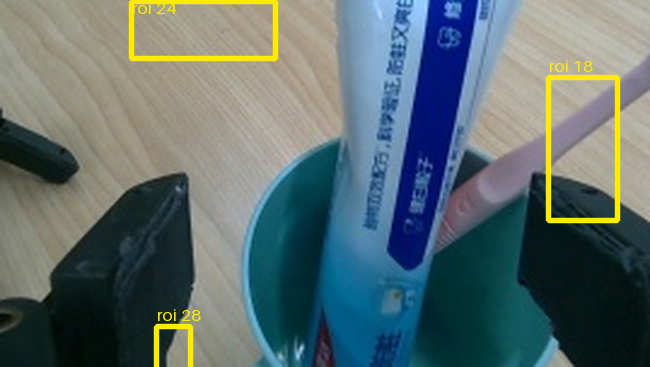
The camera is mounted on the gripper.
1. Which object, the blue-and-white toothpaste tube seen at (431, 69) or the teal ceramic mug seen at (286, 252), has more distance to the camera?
teal ceramic mug
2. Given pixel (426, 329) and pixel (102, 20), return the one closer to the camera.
pixel (426, 329)
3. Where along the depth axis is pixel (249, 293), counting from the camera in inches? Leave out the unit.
5.3
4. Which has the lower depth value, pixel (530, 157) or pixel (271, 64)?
pixel (530, 157)
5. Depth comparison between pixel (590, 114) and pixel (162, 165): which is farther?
pixel (162, 165)
